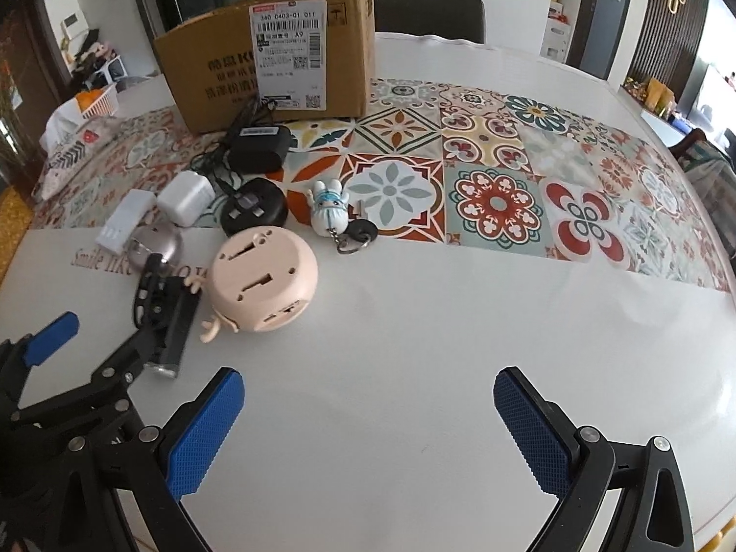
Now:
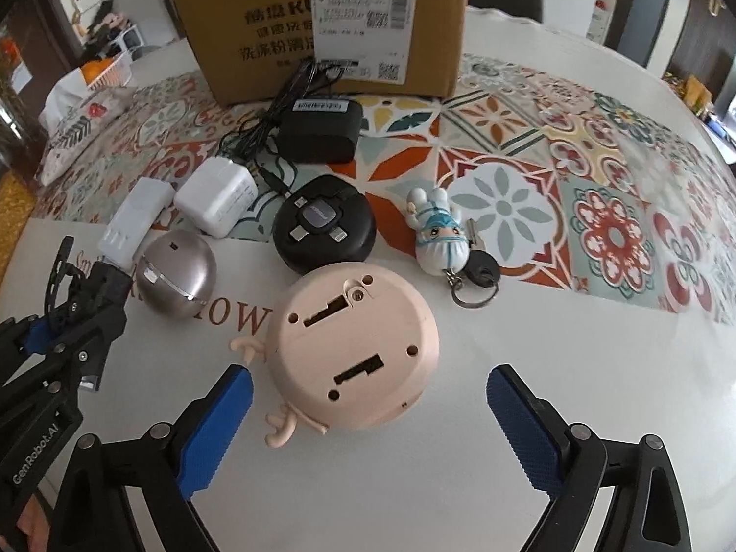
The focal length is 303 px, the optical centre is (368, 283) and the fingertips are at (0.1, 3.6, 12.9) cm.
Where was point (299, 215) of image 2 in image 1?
[236, 203]
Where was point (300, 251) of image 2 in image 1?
[236, 226]
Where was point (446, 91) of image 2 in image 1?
[359, 112]
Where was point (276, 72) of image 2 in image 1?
[232, 107]
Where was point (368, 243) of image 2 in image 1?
[280, 218]
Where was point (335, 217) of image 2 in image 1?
[257, 202]
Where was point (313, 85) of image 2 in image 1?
[257, 116]
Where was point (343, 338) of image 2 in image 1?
[249, 265]
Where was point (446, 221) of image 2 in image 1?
[329, 197]
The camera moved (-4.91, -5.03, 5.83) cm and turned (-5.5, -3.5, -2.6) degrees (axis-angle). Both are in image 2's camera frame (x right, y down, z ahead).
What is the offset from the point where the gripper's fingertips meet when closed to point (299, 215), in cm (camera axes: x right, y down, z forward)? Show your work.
Match in image 1: (236, 203)
Lens distortion: too large to triangulate
Estimated depth ≈ 14.7 cm
Right of the camera ≈ -3.5 cm
Down from the camera ≈ -3.4 cm
From the fingertips = (right, down, depth) − fingertips = (-3.5, -3.4, 14.7) − (0.1, 3.6, 12.9) = (-3.6, -7.0, 1.8) cm
Is that point where the fingertips would close? no
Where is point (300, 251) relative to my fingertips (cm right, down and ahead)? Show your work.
Match in image 1: (236, 226)
Lens distortion: too large to triangulate
Estimated depth ≈ 14.2 cm
Right of the camera = (x − centre x) × depth / focal length = (300 − 368) × 14.2 / 303 = -3.2 cm
Down from the camera = (y − centre y) × depth / focal length = (251 − 283) × 14.2 / 303 = -1.5 cm
From the fingertips = (right, down, depth) − fingertips = (-3.2, -1.5, 14.2) − (0.1, 3.6, 12.9) = (-3.3, -5.1, 1.3) cm
Is that point where the fingertips would close? no
